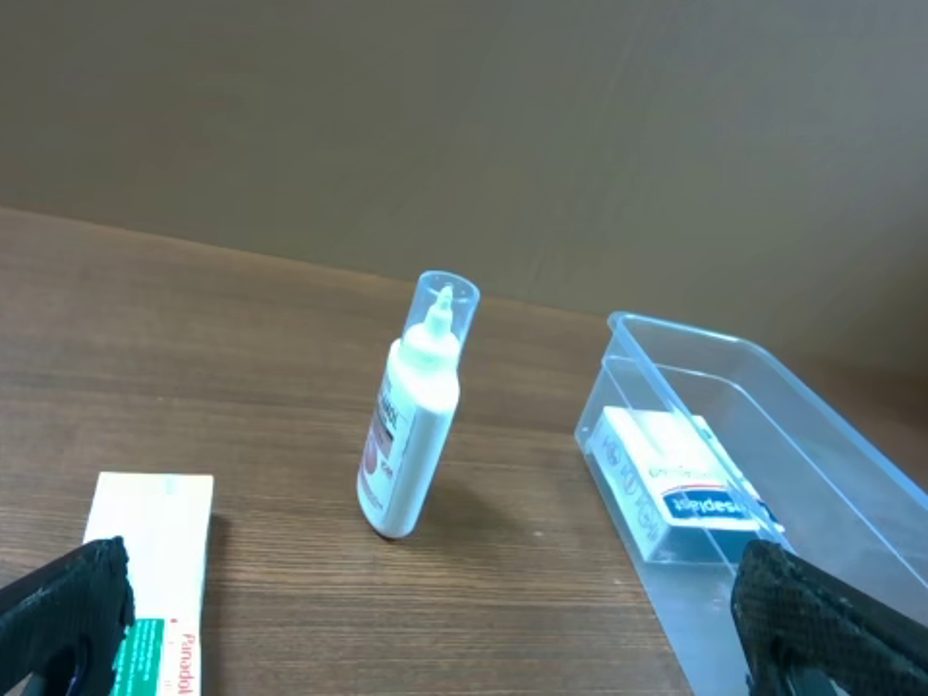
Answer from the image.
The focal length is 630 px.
The longest visible dimension of the small white bottle is 5.5 inches.
A straight line from the container located at (867, 528) to the small white bottle located at (420, 389) would be 10.8 inches long.
When the small white bottle and the container located at (867, 528) are compared by camera distance, the farther is the container.
